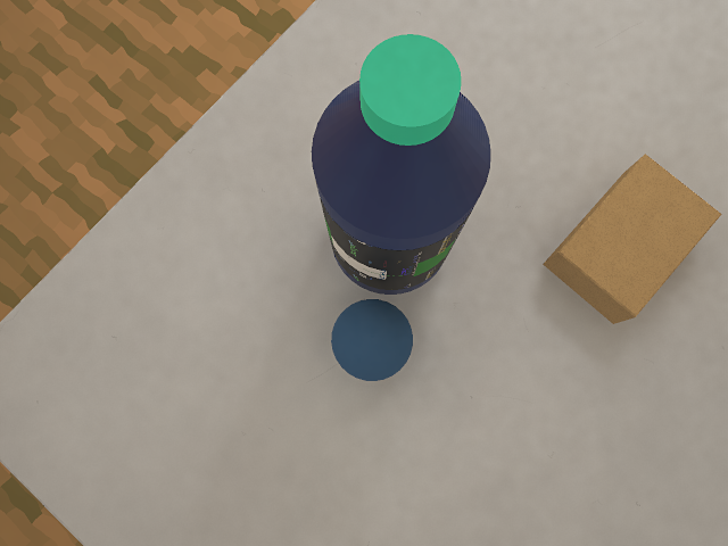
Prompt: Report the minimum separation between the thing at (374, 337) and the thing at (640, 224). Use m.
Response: 0.086 m

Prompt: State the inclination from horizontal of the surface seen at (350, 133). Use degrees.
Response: 59 degrees

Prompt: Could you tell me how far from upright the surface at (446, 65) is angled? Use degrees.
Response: 90 degrees

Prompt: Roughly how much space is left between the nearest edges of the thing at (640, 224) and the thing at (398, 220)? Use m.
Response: 0.054 m

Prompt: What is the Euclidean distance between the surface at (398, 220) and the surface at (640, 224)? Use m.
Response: 0.168 m

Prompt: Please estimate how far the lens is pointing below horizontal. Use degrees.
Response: 78 degrees

